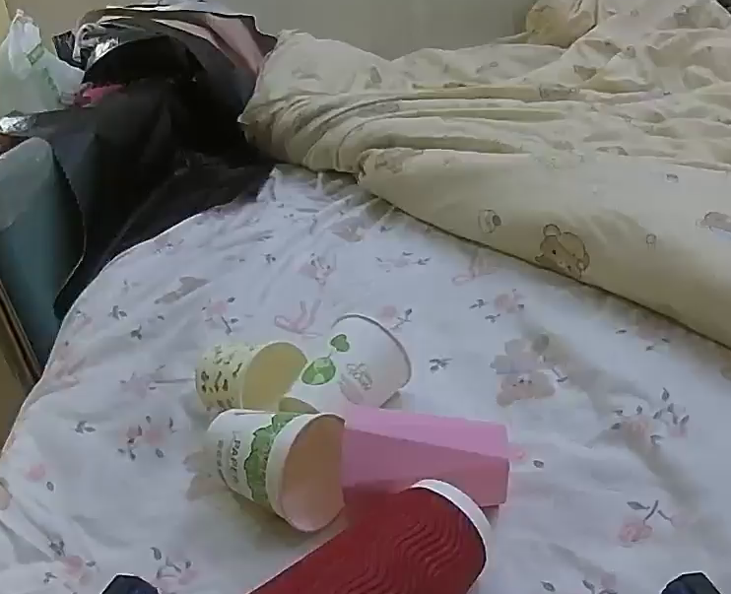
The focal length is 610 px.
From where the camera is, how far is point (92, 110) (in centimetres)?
78.8

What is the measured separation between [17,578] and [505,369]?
0.397m

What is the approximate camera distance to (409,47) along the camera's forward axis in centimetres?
154.4

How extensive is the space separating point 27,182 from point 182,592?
51.2 cm

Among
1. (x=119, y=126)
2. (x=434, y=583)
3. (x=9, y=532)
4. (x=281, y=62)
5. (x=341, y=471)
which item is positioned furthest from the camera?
(x=281, y=62)

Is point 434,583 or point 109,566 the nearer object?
point 434,583

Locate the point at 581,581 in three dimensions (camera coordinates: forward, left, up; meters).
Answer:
(0.287, -0.117, -0.151)

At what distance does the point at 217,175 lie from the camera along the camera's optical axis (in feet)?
3.447

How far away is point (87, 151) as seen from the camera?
28.33 inches

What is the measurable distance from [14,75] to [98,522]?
1057 mm

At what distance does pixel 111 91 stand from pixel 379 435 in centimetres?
100.8

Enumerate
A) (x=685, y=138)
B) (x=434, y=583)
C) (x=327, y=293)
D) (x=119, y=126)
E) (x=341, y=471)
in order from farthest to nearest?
(x=119, y=126), (x=685, y=138), (x=327, y=293), (x=341, y=471), (x=434, y=583)

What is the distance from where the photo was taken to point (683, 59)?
992 millimetres

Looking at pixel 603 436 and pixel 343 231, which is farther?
pixel 343 231

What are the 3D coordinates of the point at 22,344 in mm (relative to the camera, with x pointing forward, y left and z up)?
(603, 385, -37)

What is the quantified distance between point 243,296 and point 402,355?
0.244 m

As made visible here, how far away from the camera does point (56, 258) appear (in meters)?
0.659

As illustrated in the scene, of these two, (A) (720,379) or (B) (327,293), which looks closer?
(A) (720,379)

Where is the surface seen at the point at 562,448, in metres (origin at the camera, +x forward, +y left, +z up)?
(0.375, -0.129, -0.097)

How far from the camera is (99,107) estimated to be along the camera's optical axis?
804mm

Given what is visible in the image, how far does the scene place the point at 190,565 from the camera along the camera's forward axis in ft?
1.118

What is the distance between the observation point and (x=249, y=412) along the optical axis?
1.257 ft

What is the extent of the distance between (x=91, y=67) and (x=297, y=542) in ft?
3.731
